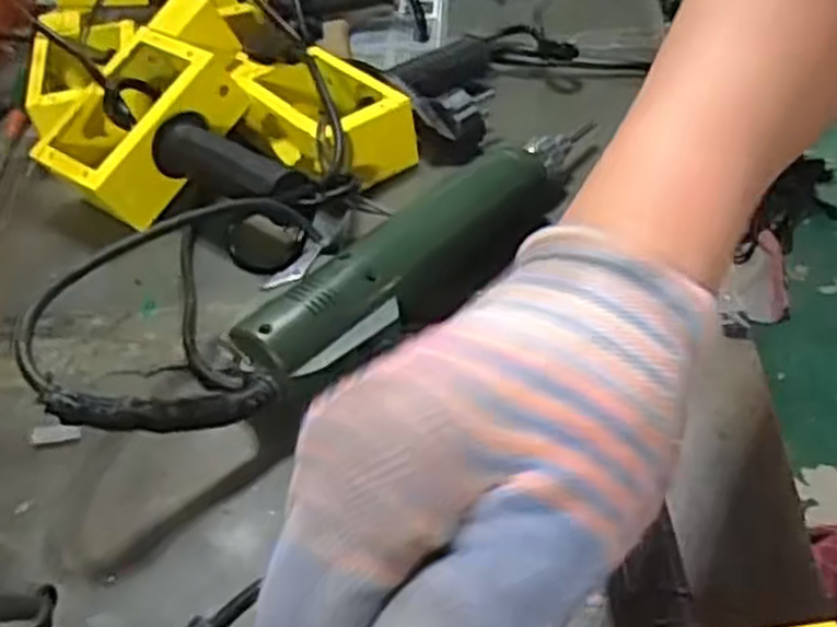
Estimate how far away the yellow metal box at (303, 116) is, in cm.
50.1
